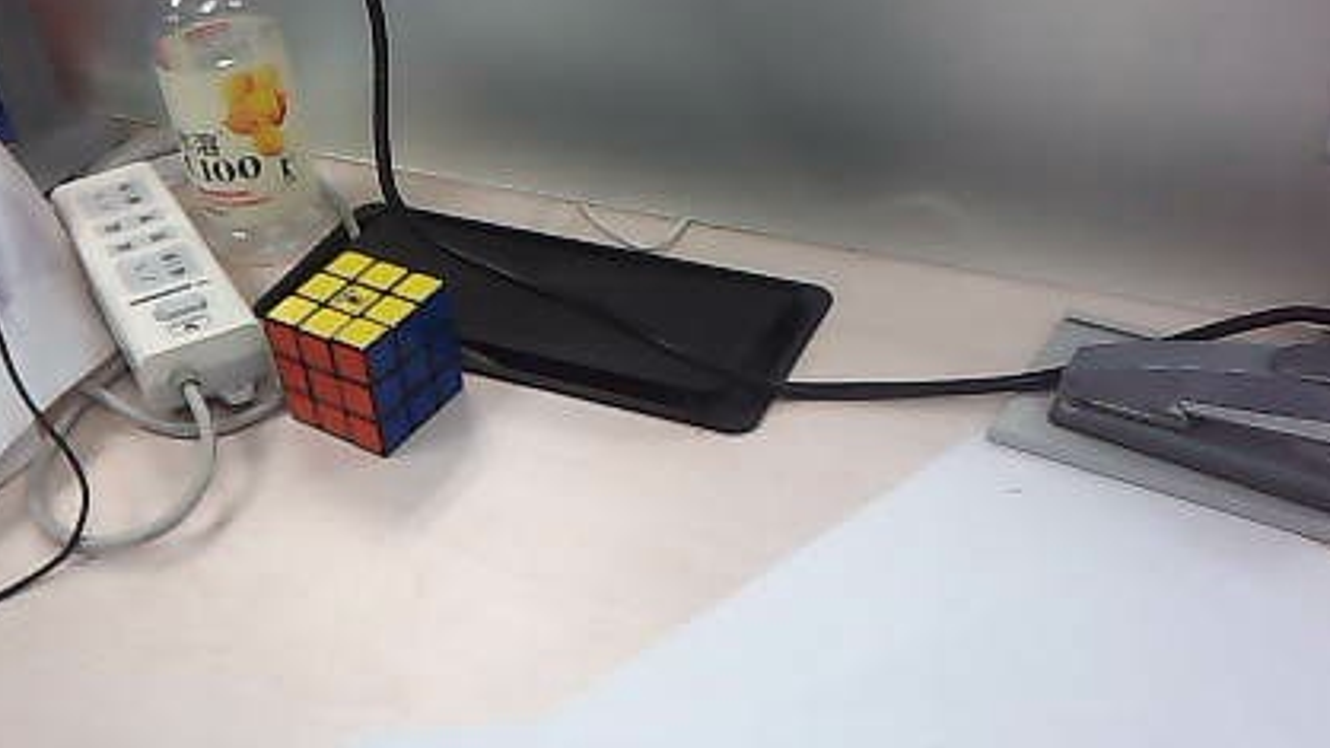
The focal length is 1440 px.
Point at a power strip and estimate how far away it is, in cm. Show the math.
Position in the image: (179, 319)
Edge pixels: (107, 316), (217, 265)
Apparent size = sqrt((217 - 107)**2 + (316 - 265)**2) = 121 px
Actual size ~ 5.6 cm
Distance from the camera = focal length * actual size / apparent size = 1440 * 5.6 / 121 = 66.6 cm
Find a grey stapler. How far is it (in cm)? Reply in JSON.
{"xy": [1274, 418], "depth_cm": 53.6}
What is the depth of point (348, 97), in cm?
78.7
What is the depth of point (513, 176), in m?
0.782
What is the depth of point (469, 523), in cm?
59.0
